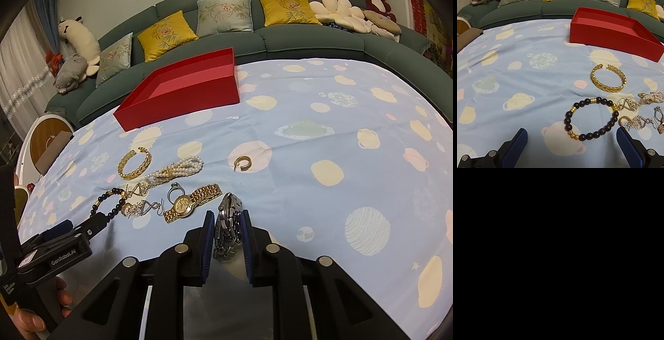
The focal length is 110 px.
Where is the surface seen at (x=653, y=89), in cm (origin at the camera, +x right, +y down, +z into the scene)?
(16.6, 0.5, 15.5)

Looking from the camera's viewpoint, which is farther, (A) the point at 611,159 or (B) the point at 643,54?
(B) the point at 643,54

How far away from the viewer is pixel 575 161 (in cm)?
9.6

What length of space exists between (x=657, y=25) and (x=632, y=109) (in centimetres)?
111.6

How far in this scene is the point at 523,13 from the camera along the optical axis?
2.564 ft

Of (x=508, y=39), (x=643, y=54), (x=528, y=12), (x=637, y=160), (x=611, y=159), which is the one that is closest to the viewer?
(x=637, y=160)

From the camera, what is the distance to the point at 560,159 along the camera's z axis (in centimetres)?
9.8

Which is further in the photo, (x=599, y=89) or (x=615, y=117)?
(x=599, y=89)

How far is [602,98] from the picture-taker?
147 millimetres

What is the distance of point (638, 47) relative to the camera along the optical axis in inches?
8.21

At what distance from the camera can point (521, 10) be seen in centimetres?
78.0

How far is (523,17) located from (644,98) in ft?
3.22

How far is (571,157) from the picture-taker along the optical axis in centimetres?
10.0

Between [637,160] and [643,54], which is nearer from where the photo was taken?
[637,160]

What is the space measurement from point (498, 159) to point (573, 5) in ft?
3.23

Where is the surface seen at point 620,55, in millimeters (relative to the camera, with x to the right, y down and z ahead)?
(127, -64, 217)

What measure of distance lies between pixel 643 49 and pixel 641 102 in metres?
0.15

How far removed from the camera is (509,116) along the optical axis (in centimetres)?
13.3

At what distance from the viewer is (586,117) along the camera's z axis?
0.13 metres

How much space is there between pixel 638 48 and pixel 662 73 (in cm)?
8.4

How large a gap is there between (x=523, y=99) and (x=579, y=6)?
89.7cm

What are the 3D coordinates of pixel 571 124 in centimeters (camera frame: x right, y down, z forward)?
(1.2, 4.6, 12.5)

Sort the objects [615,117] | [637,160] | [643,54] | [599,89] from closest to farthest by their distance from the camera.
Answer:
[637,160], [615,117], [599,89], [643,54]
